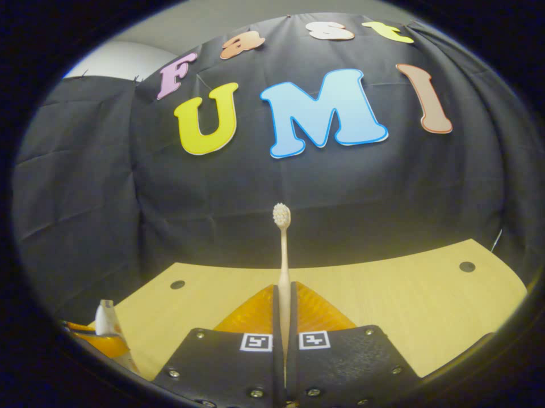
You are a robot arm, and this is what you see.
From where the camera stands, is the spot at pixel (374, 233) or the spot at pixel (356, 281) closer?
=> The spot at pixel (356, 281)
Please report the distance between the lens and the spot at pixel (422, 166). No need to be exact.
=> 38 cm
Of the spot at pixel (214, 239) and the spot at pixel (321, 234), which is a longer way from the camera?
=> The spot at pixel (214, 239)
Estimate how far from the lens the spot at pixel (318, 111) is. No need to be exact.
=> 47 cm
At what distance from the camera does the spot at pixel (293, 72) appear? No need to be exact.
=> 47 cm
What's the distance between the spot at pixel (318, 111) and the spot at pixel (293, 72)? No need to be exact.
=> 21 cm
